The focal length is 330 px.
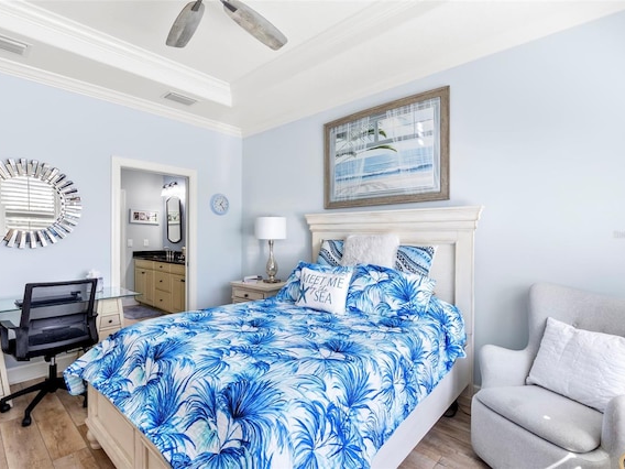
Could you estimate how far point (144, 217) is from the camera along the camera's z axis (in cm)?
594

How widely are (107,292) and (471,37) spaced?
3.64m

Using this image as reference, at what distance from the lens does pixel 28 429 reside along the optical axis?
6.75 feet

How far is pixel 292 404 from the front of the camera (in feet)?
3.51

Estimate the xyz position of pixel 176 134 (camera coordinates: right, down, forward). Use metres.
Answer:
(-1.59, -1.16, 3.79)

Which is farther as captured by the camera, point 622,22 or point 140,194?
point 140,194

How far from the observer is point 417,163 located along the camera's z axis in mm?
2823

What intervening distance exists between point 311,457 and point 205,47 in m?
3.05

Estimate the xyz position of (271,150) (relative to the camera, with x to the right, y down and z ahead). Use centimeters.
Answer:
(-52, -105, 408)

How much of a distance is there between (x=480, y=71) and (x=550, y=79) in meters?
0.47

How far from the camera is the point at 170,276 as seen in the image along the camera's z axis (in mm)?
4932

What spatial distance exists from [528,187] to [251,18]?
2134 mm

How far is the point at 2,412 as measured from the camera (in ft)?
7.42

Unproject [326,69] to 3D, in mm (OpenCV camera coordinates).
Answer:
(117, -1465, 2936)

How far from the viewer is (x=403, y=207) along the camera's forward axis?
9.62 ft

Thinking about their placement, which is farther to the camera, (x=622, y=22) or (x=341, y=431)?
(x=622, y=22)

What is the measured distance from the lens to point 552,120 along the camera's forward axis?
7.32ft

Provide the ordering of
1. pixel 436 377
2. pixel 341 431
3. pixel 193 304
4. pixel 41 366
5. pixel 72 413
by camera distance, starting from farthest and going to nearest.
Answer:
pixel 193 304 → pixel 41 366 → pixel 72 413 → pixel 436 377 → pixel 341 431

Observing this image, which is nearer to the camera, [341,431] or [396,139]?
[341,431]

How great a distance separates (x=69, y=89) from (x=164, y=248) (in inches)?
145

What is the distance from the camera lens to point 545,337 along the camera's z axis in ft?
6.33

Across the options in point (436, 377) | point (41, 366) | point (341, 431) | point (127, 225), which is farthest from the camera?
point (127, 225)

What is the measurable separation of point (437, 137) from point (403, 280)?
124 cm
